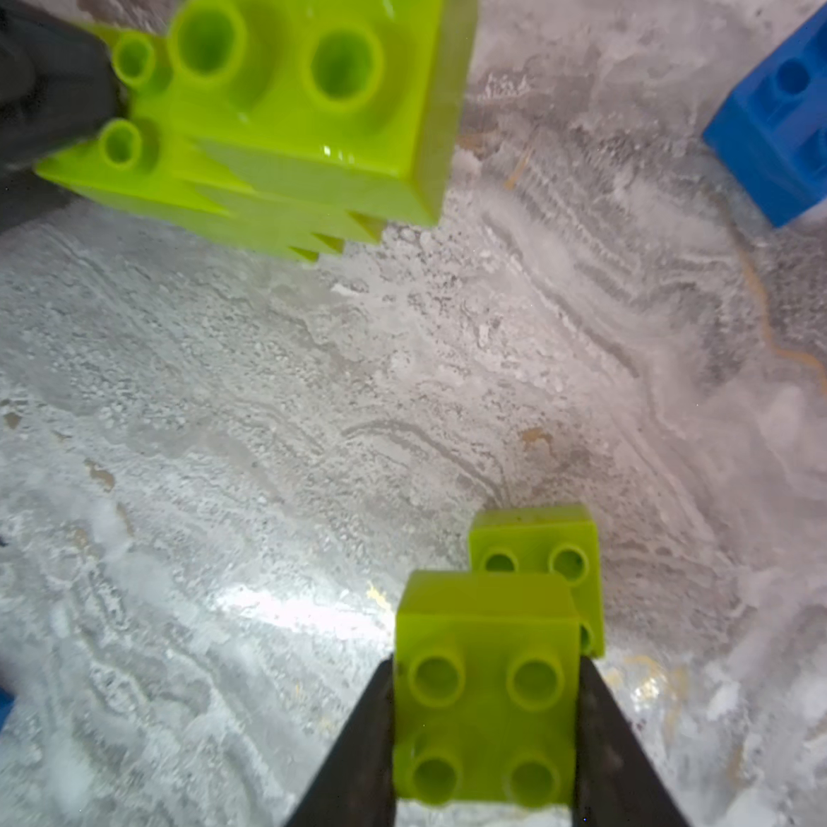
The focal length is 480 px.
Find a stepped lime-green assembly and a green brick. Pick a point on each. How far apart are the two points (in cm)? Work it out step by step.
Stepped lime-green assembly: pixel (282, 135), depth ≈ 5.8 cm
Green brick: pixel (484, 657), depth ≈ 8.0 cm
Offset in the image plane ≈ 7.4 cm
Depth offset = 8.0 − 5.8 = 2.2 cm
Straight-line distance = √(offset in the image plane² + depth offset²) = √(7.4² + 2.2²) = 7.7 cm
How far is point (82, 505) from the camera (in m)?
0.15
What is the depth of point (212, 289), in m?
0.14
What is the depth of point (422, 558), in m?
0.14
